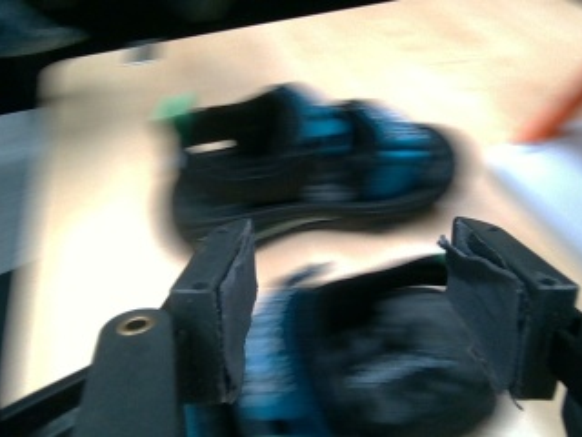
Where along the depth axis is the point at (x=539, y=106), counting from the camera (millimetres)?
Estimated at 318 mm.
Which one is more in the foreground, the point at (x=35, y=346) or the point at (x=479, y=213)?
The point at (x=35, y=346) is nearer.
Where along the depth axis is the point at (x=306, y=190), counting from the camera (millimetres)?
Depth: 226 mm.
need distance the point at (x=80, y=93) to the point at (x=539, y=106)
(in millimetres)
It's about 406 mm.
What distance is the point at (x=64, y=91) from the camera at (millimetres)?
I'd estimate 377 mm.
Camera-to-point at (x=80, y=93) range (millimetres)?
That's 374 mm.
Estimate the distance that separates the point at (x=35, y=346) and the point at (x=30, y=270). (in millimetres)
roughly 54 mm
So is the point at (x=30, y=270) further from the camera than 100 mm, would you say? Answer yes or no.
yes
